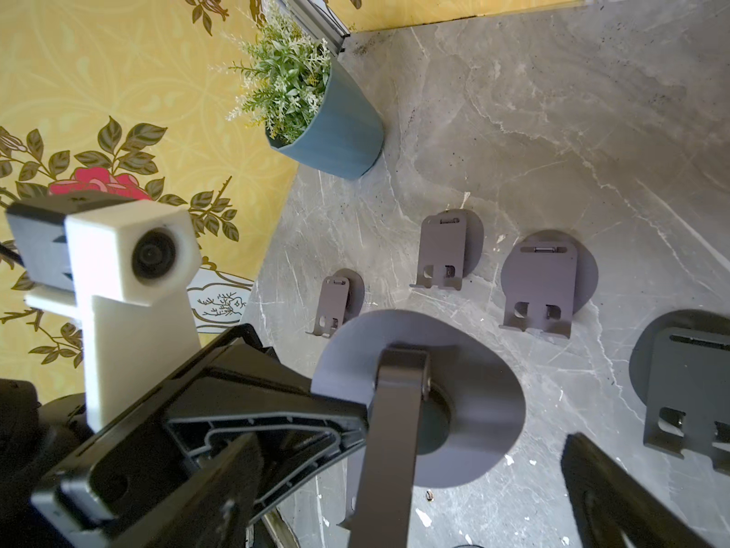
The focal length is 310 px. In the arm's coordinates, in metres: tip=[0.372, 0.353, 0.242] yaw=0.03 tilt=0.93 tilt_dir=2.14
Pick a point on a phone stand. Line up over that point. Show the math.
Phone stand: at (480, 379)
Spot straight below the gripper: (407, 452)
Offset right in the image ≈ 0.016 m
Offset up in the image ≈ 0.020 m
Image right, in the arm's axes = (cos(yaw), sin(yaw)) = (cos(0.03), sin(0.03)) = (1.000, 0.030)
Image up, in the arm's axes = (-sin(yaw), cos(yaw)) = (-0.030, 1.000)
Move = offset right · image right + offset up · image up = 0.016 · (1.000, 0.030) + 0.020 · (-0.030, 1.000) = (0.015, 0.020) m
New position = tip + move = (0.372, 0.353) + (0.015, 0.020) = (0.387, 0.373) m
Distance to move = √(0.015² + 0.020²) = 0.025 m
Lined up before the move (within 0.02 m)? 0.025 ≥ 0.02, so no
